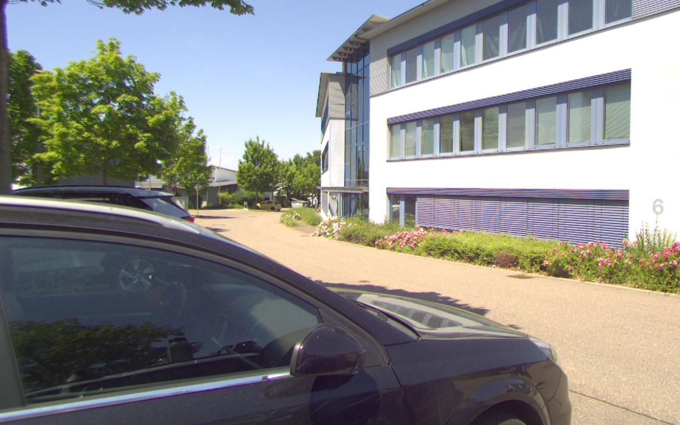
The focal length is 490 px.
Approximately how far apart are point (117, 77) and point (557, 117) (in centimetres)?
1907

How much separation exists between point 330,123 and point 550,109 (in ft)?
61.6

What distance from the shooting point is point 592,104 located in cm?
1400

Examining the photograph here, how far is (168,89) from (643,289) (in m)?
39.5

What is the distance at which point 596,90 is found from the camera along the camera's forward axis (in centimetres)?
1375

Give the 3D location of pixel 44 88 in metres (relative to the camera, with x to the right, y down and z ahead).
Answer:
(-13.33, -5.44, 23.54)

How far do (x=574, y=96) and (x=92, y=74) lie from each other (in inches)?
798

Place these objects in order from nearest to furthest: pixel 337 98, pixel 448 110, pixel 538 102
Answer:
pixel 538 102
pixel 448 110
pixel 337 98

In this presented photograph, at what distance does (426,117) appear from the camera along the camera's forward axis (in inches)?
826

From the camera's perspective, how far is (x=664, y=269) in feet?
28.7

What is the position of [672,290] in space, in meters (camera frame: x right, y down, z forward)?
(5.95, 1.34, 8.31)

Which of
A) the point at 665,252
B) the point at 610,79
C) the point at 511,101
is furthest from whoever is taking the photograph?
the point at 511,101

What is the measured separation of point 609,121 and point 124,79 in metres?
20.8

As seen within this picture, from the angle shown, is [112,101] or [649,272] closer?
[649,272]

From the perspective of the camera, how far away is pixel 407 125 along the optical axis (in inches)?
880

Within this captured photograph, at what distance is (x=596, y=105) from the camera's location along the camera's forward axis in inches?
541

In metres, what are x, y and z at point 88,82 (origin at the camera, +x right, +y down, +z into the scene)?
(-11.09, -5.60, 22.87)

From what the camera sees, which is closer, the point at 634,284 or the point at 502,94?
the point at 634,284

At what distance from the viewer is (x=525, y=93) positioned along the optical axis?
15925 mm

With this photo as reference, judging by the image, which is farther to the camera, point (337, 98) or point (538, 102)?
point (337, 98)

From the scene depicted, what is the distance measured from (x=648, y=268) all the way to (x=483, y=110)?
9.96m

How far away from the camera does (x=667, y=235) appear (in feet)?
31.8

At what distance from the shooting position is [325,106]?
39.9 m
